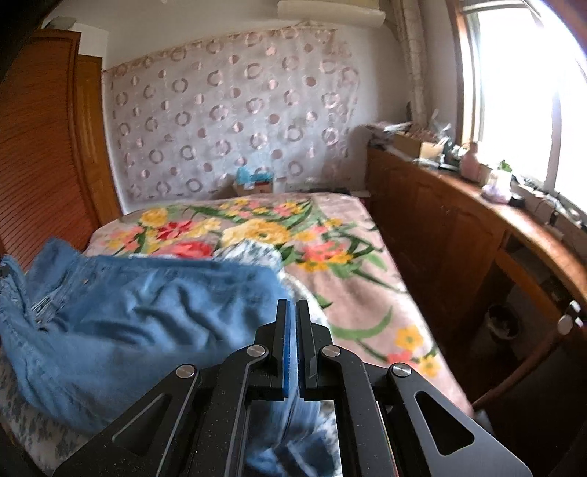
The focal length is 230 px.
the surface at x=178, y=157 or the pants @ x=146, y=301 nearer to camera
Answer in a sentence. -> I'd say the pants @ x=146, y=301.
From this vantage point, how far off is the surface at x=327, y=164? Answer in a sentence. -> It's 176.9 cm away.
Which has the larger depth value, the cluttered wooden cabinet @ x=441, y=219 or the surface at x=257, y=143? Tell me briefly. -> The surface at x=257, y=143.
Estimate the true distance between the surface at x=390, y=295 and the surface at x=230, y=347. Answer in a sentence. -> It comes to 52.2 cm.
